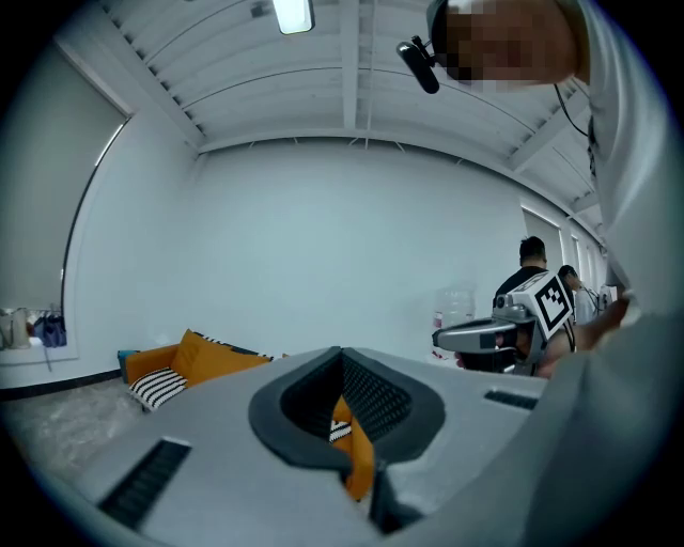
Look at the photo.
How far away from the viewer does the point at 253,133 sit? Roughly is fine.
5 feet.
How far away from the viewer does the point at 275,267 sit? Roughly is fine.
4 feet.
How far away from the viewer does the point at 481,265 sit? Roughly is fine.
4 feet.
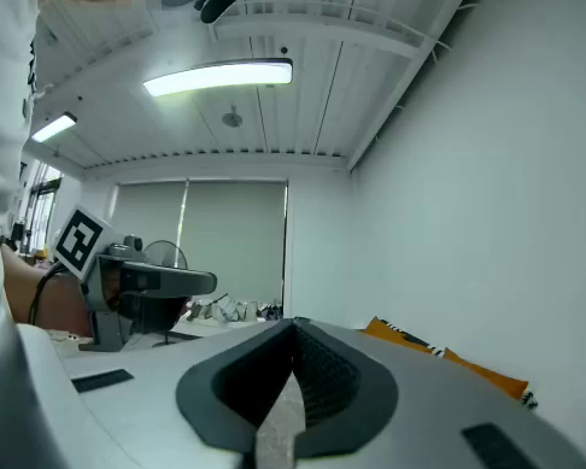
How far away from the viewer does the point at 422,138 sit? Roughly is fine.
4 feet.
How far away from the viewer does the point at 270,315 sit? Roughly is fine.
8 feet.
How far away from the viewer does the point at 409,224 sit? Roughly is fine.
5 feet.
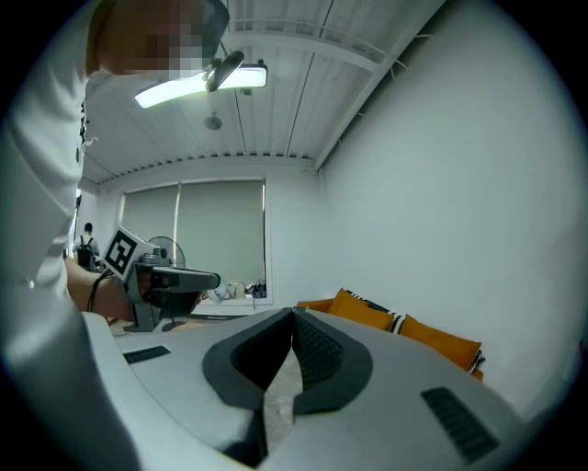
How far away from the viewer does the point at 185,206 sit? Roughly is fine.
7 feet.
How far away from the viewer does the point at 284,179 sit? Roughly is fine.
8 feet.
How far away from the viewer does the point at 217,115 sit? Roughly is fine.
5 feet.
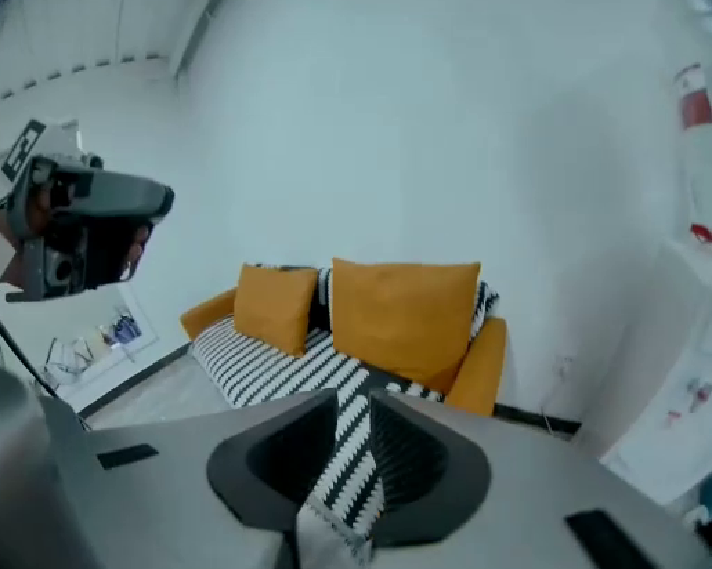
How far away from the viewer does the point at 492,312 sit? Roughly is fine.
2 feet.
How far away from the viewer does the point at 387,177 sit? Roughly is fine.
2 feet.
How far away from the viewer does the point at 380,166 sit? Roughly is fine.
2 feet.
